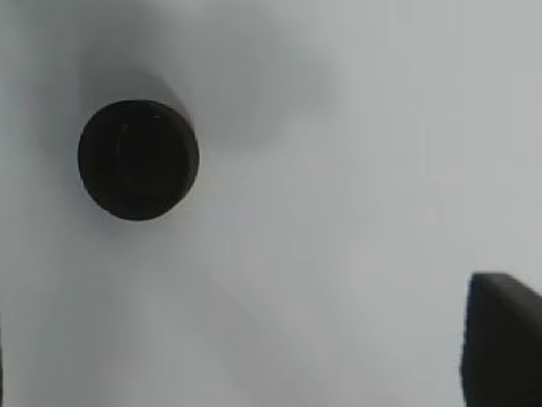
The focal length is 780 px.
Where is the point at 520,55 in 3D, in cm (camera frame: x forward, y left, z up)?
(30.4, -9.5, 5.7)

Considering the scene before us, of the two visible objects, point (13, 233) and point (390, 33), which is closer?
point (390, 33)

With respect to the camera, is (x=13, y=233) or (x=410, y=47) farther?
(x=13, y=233)

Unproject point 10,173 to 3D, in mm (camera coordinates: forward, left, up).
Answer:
(354, 120, 13)

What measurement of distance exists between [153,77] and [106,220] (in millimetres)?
69

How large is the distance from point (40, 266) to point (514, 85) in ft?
0.721

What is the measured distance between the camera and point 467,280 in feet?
1.065

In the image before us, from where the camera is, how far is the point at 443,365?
9.9 centimetres

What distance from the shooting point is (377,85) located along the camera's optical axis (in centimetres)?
31.7

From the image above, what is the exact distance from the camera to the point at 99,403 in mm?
367

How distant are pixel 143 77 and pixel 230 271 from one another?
0.092 metres

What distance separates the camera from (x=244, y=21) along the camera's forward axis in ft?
1.058

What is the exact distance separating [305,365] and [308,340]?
1.1cm

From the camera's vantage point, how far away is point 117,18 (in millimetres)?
333

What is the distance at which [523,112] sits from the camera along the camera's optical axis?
1.011 feet

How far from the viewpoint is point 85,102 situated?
0.343 meters

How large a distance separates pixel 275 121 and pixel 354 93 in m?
0.035

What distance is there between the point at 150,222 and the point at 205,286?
37 millimetres

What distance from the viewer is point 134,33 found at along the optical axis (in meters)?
0.333

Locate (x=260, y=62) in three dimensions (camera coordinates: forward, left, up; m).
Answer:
(0.325, 0.004, 0.059)
